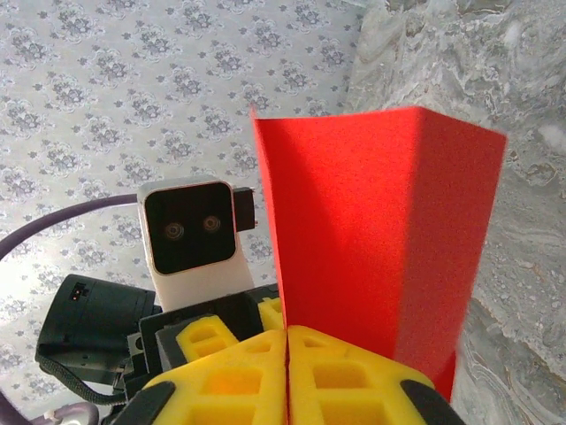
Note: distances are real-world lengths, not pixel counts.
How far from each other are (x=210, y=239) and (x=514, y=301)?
22.5cm

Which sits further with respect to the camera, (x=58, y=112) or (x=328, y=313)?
(x=58, y=112)

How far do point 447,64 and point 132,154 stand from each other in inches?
20.72

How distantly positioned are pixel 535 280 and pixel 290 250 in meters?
0.23

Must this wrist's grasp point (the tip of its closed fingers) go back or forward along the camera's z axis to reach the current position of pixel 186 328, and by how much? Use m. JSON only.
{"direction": "forward", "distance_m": 0.045}

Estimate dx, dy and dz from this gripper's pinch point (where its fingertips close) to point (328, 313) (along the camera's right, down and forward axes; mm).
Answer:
(12, -6, 6)

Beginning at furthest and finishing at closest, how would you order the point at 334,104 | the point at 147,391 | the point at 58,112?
1. the point at 334,104
2. the point at 58,112
3. the point at 147,391

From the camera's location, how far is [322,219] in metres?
0.10

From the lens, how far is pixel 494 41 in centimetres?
30.6

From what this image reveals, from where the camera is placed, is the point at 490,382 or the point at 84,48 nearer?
the point at 490,382

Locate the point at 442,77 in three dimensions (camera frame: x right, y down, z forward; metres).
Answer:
(0.172, -0.147, 0.371)

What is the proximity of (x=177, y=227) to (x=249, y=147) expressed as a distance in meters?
0.52

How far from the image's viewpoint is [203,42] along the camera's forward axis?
620mm

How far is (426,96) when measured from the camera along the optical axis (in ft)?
1.30

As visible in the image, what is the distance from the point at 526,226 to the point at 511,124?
8.5cm

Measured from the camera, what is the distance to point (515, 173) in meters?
0.27

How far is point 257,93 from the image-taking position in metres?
0.65

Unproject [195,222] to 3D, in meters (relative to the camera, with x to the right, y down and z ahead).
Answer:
(-0.043, 0.005, 0.170)

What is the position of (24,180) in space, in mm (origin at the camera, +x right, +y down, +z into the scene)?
(-440, -55, 578)

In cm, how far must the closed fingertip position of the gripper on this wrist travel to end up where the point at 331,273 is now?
2.2

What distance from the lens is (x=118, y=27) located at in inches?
23.29

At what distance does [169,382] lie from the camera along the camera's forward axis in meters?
0.06

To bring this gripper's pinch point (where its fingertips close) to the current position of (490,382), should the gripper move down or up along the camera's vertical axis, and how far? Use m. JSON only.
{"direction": "down", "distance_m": 0.093}

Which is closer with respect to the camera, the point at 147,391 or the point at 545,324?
the point at 147,391

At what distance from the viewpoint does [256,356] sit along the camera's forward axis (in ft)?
0.24

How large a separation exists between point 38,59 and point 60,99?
0.07 meters

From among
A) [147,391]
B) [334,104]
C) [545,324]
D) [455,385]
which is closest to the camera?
[147,391]
